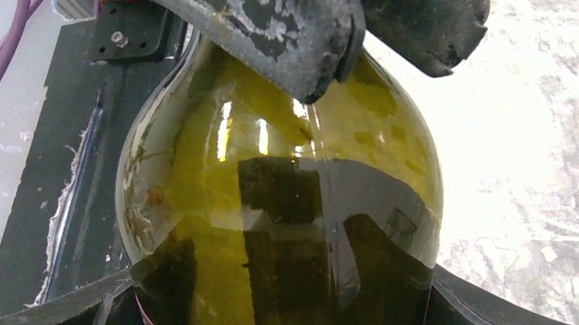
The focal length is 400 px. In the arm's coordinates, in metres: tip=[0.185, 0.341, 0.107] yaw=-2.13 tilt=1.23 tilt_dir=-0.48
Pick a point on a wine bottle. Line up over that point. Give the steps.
Wine bottle: pixel (279, 196)
Where the gripper would land: (291, 251)
Error right in the picture ≈ 0.022 m, after correcting for the viewing angle (in raw pixels, the point is left of the landing spot)
Error up in the picture ≈ -0.011 m, after correcting for the viewing angle (in raw pixels, the point is above the landing spot)
Picture right, in the arm's axes = (cos(yaw), sin(yaw)) = (cos(-2.13), sin(-2.13)) = (-0.531, -0.848)
Picture up, in the arm's axes = (-sin(yaw), cos(yaw)) = (0.848, -0.531)
Move = error right × picture right + error up × picture up = 0.022 × (-0.531, -0.848) + (-0.011) × (0.848, -0.531) = (-0.021, -0.013) m
Target = tip + move = (0.185, 0.341) + (-0.021, -0.013) = (0.164, 0.328) m
Length of the move = √((-0.021)² + (-0.013)²) = 0.025 m
Lined up to begin with (within 0.02 m)? 0.025 ≥ 0.02, so no
